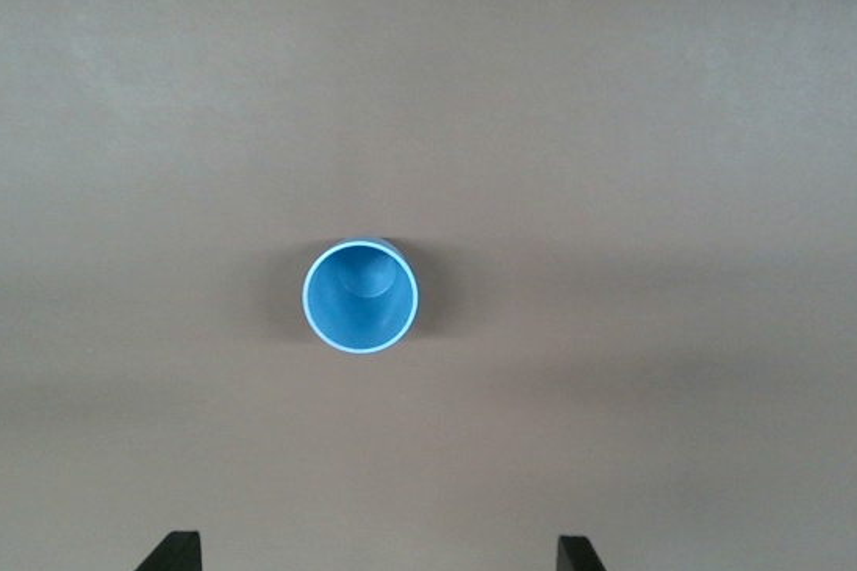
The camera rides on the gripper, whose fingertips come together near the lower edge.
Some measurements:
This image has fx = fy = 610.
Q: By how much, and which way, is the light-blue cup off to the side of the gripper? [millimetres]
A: Around 41 millimeters to the left.
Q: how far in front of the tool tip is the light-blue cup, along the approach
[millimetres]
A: 365 millimeters along the approach axis.
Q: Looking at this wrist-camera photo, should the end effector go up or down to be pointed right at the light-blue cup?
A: Up, toward the light-blue cup.
